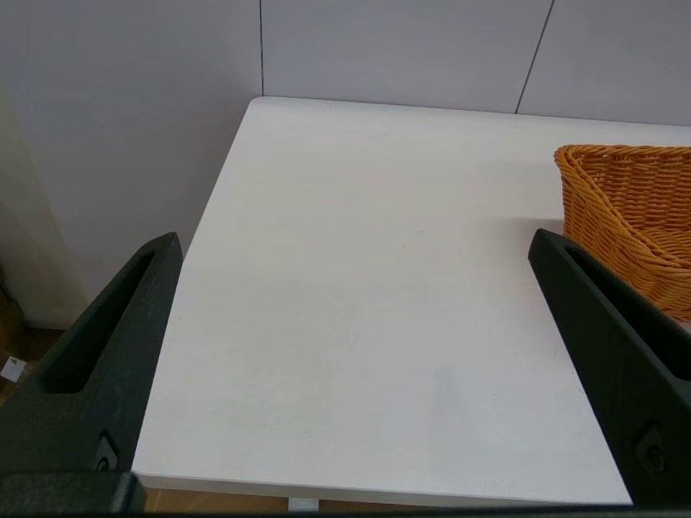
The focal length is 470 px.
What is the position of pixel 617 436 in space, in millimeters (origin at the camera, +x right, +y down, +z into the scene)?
(52, 34, 89)

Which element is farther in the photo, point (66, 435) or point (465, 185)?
point (465, 185)

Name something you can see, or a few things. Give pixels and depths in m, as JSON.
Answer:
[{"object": "orange basket", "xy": [682, 224], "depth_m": 0.503}]

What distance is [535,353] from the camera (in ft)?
1.234

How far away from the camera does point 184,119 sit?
75.0 centimetres

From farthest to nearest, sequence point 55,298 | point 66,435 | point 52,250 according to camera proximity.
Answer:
point 55,298 → point 52,250 → point 66,435

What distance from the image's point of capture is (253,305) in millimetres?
385

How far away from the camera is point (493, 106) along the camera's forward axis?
736 mm

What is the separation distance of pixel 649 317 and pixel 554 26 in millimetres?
698

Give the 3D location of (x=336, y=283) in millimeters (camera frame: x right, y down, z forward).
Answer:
(-9, 22, 415)

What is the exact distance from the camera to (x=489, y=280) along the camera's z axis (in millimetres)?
437

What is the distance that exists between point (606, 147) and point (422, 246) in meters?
0.204

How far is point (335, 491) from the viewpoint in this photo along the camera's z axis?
0.281m

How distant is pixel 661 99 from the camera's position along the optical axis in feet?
2.400

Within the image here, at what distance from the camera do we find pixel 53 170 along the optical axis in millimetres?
818

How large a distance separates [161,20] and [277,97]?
19.1 centimetres

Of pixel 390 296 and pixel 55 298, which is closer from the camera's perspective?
pixel 390 296

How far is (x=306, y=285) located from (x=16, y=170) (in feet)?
2.512
